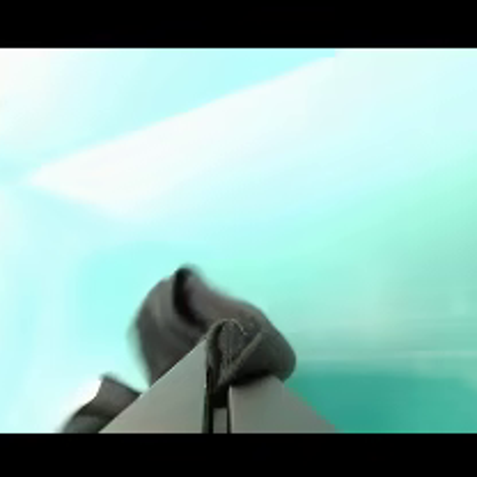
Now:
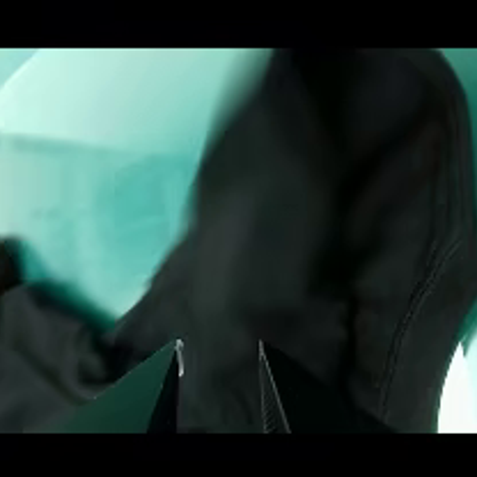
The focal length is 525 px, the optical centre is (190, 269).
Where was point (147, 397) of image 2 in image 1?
on the gripper
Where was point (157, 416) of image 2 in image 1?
on the gripper
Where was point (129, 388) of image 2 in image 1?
on the gripper
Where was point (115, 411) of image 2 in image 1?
on the gripper
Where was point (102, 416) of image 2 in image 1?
on the gripper
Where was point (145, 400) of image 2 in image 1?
on the gripper
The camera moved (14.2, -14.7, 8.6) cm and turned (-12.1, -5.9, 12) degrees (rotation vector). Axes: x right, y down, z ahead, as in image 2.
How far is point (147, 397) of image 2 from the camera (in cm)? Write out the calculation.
Match in image 1: it moves with the camera, so can't triangulate
Depth ≈ 12.3 cm
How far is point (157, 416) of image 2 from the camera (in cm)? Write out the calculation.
Match in image 1: it moves with the camera, so can't triangulate
Depth ≈ 13.0 cm
